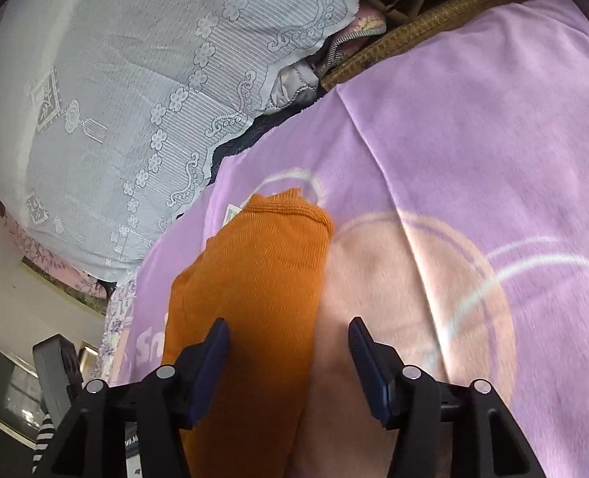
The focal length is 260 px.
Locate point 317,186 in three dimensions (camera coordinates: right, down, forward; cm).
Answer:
(1.7, -3.9, 18.6)

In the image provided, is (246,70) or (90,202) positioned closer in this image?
(246,70)

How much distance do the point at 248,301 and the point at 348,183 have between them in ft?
0.315

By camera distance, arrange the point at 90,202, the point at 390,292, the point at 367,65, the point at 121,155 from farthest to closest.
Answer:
the point at 90,202, the point at 121,155, the point at 367,65, the point at 390,292

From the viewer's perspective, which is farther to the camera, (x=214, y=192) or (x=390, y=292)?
(x=214, y=192)

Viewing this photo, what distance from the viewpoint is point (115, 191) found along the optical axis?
0.569 m

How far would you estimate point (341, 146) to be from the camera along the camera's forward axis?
0.174 meters

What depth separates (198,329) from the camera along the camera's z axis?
0.129 m

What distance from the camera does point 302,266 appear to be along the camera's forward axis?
138 millimetres

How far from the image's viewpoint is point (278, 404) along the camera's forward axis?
100 mm

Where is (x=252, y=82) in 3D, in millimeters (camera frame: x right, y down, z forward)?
(-70, -269, 373)

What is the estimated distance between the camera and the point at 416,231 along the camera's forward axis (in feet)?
0.367

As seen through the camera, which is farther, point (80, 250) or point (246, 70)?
point (80, 250)

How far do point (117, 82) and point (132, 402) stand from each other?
606 millimetres

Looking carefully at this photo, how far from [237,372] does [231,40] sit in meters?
0.450

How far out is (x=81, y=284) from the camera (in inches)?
45.11

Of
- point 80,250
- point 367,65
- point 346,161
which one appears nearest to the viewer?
point 346,161

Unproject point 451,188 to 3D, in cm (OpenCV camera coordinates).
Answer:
(7.3, -2.5, 10.1)

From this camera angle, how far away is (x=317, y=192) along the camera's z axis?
185mm

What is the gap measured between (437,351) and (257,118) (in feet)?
1.487

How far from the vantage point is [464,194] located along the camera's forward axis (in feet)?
0.313

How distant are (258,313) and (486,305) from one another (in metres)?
0.103

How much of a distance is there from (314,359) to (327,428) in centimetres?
3.8
